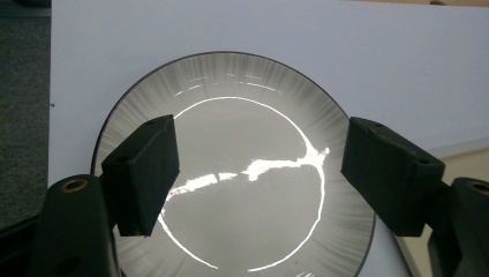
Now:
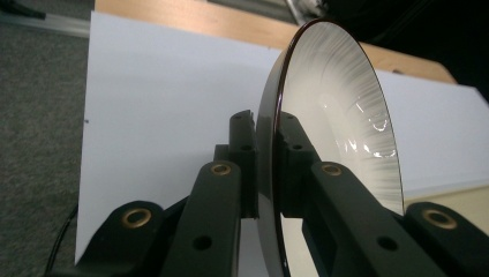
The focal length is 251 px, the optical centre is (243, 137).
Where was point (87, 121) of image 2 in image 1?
[52, 105]
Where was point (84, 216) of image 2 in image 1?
hidden
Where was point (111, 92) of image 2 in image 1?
[77, 71]
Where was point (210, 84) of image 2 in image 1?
[190, 48]
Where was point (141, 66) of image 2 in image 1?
[109, 37]
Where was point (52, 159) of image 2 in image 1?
hidden
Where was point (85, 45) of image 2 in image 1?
hidden
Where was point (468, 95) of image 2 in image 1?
out of view
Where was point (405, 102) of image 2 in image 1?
[443, 38]
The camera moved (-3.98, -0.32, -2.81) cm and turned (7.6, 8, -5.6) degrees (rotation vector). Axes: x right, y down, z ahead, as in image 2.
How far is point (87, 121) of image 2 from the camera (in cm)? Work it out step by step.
Same point in image 1: (52, 105)
Lens distortion: small
Corrected for the turn = (52, 105) rotated by (-7.6, -8, 5.6) degrees = (-4, 114)
Disparity in x = -4 - 87 = -91 px
Pixels from centre = -4 - 243 = -247 px
Depth = (focal length * move right - pixels from centre * move ahead) / disparity = (251 * (-3.98) - (-247) * (-2.81)) / (-91) = (-998.98 - 694.07) / (-91) = -1693.05 / (-91) = 18.6 cm
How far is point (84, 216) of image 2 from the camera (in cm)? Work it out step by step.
Same point in image 1: hidden, so can't triangulate
Depth by eye ~ 15.6 cm
